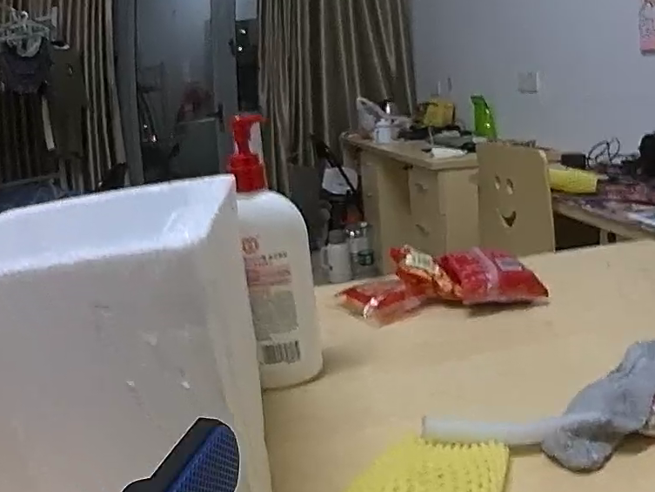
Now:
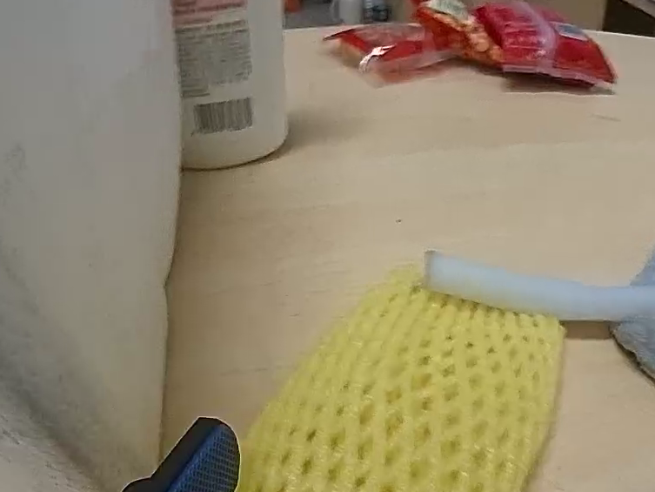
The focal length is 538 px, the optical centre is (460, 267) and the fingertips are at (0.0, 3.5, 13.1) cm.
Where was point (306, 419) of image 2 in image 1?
out of view
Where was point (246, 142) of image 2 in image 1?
[297, 370]
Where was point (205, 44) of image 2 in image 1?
[267, 306]
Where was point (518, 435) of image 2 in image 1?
out of view
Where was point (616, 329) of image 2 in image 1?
[542, 445]
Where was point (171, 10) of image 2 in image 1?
[246, 284]
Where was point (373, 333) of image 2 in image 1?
[393, 463]
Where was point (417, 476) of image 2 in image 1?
out of view
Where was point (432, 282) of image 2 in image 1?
[426, 433]
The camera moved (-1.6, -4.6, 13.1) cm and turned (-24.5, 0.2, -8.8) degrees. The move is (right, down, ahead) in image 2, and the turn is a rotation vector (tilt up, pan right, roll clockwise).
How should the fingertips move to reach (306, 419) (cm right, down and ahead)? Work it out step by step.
Match in image 1: out of view, so can't triangulate
Depth ≈ 12.8 cm
Right of the camera ≈ -3.9 cm
Down from the camera ≈ 3.8 cm
From the fingertips = (right, down, depth) - fingertips = (-3.9, 3.8, 12.8) - (0.0, 3.5, 13.1) = (-3.9, 0.3, -0.3) cm
Would closing now pinch that exact spot? maybe
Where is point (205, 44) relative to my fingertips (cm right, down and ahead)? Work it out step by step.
Match in image 1: (267, 306)
Lens distortion: too large to triangulate
Depth ≈ 20.0 cm
Right of the camera ≈ -11.1 cm
Down from the camera ≈ -9.7 cm
From the fingertips = (right, down, depth) - fingertips = (-11.1, -9.7, 20.0) - (0.0, 3.5, 13.1) = (-11.1, -13.2, 6.9) cm
Would closing now pinch that exact spot? no
